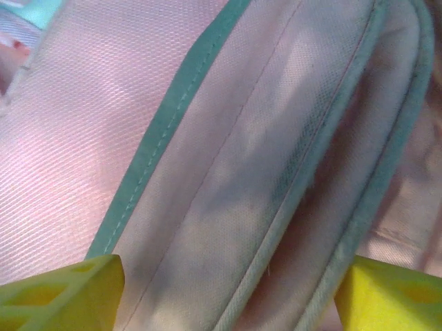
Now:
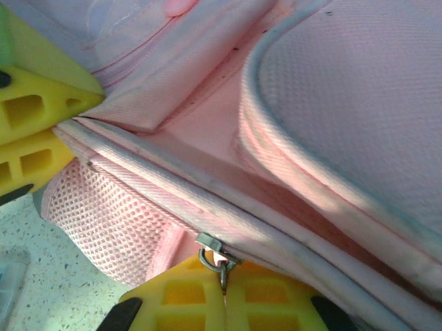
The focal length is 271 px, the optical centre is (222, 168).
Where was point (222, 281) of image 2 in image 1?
on the gripper
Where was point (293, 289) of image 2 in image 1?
on the gripper
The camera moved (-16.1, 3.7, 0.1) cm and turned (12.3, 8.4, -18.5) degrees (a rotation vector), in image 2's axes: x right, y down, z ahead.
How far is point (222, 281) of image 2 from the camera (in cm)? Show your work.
Match in image 1: it moves with the camera, so can't triangulate
Depth ≈ 7.1 cm
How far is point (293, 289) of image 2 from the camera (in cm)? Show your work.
Match in image 1: it moves with the camera, so can't triangulate
Depth ≈ 6.6 cm
